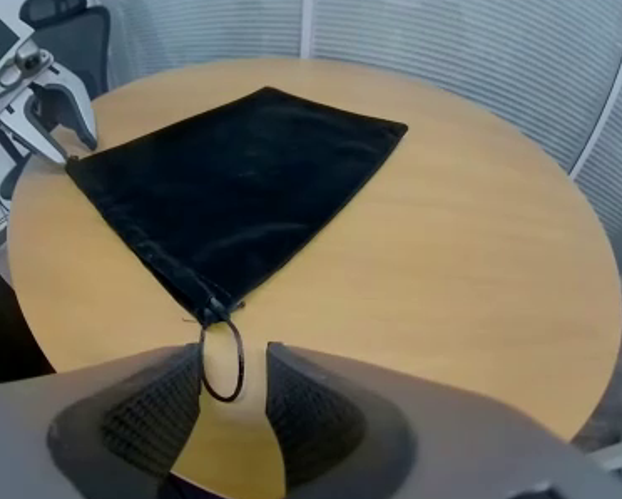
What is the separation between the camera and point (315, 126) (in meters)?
0.306

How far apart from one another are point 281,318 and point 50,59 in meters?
0.349

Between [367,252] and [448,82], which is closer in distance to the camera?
[367,252]

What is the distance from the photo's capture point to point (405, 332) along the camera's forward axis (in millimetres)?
151

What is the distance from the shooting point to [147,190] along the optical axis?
18.7cm

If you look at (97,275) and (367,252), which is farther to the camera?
(367,252)

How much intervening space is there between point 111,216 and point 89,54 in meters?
1.171

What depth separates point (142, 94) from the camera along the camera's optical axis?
36.9 cm

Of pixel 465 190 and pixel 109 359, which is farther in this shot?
pixel 465 190

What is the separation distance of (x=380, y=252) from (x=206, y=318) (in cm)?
12.7

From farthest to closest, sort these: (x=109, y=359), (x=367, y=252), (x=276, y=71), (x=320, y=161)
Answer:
(x=276, y=71) → (x=320, y=161) → (x=367, y=252) → (x=109, y=359)

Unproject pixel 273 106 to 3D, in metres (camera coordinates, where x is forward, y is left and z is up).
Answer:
(0.342, 0.048, 0.215)

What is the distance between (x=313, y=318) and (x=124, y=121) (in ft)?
1.242

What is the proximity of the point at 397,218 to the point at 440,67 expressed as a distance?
0.823 metres

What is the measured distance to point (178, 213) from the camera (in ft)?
0.575

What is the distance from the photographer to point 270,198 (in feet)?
0.666

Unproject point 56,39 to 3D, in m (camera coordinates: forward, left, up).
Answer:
(0.483, 1.012, 0.895)

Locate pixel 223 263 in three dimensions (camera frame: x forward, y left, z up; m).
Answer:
(0.154, 0.055, -0.010)

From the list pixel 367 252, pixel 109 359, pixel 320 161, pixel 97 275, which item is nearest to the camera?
pixel 109 359

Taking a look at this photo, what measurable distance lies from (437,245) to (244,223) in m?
0.152

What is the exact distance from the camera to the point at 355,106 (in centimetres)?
40.1

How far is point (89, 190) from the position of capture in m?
0.171

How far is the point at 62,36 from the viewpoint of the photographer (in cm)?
49.2
